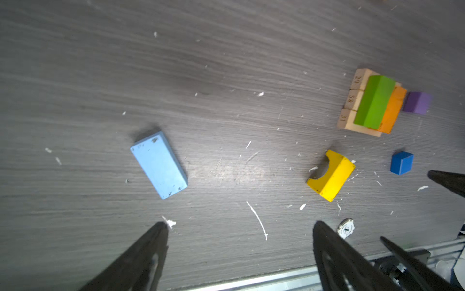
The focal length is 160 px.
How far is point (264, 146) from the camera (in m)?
0.206
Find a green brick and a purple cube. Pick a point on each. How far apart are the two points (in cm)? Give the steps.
Green brick: at (380, 85), depth ≈ 19.9 cm
Purple cube: at (419, 99), depth ≈ 24.9 cm
Gap across the image ≈ 10.4 cm
Depth gap = 24.9 - 19.9 = 5.0 cm
Straight-line distance = √(gap across the image² + depth gap²) = √(10.4² + 5.0²) = 11.5 cm
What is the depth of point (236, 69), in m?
0.173
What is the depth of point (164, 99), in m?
0.160
